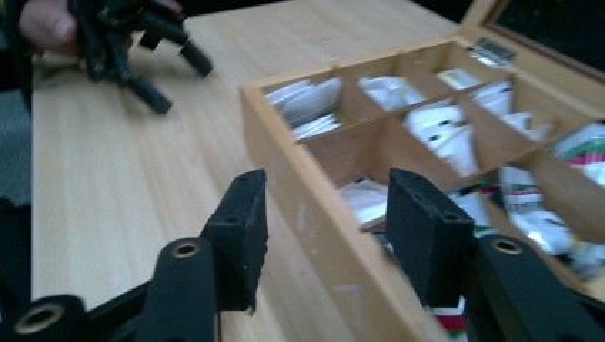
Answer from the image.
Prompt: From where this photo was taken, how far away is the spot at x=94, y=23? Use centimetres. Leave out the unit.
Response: 28.7

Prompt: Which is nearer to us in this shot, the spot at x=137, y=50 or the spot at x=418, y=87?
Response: spot at x=418, y=87

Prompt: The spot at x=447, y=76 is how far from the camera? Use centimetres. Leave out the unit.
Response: 30.5

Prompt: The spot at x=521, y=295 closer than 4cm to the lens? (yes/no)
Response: no

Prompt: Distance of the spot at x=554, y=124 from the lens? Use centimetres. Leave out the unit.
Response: 24.6

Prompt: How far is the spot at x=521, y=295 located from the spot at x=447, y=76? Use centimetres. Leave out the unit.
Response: 29.7

